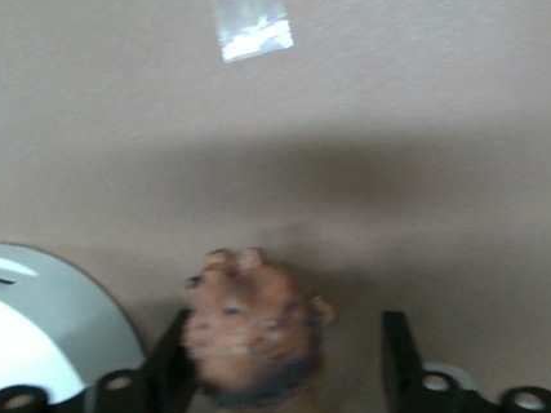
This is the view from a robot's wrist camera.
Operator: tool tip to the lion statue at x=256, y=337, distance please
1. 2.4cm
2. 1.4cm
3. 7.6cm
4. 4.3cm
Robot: 4
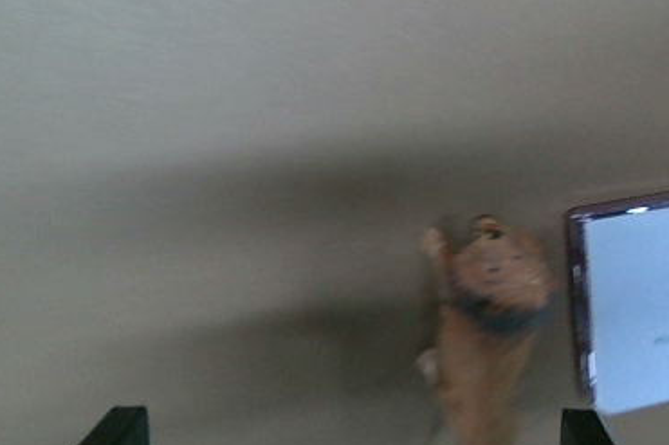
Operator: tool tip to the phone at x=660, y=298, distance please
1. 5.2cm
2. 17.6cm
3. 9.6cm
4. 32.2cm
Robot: 2
